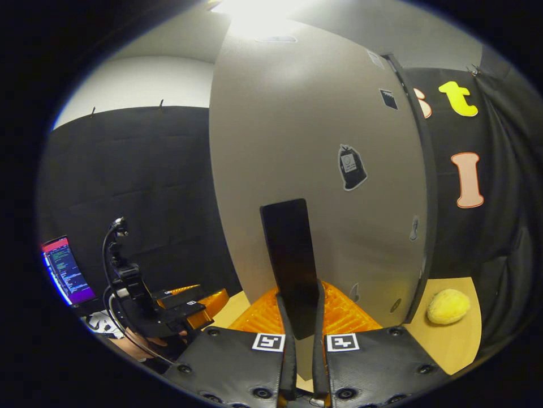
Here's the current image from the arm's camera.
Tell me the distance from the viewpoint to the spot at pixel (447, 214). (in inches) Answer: 21.8 inches
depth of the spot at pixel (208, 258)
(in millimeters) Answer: 1003 millimeters
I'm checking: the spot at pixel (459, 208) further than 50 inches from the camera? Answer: No
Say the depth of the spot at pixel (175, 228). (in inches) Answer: 36.2 inches
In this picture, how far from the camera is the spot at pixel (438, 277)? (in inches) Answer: 23.3 inches
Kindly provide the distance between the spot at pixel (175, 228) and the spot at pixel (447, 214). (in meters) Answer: 1.431 meters
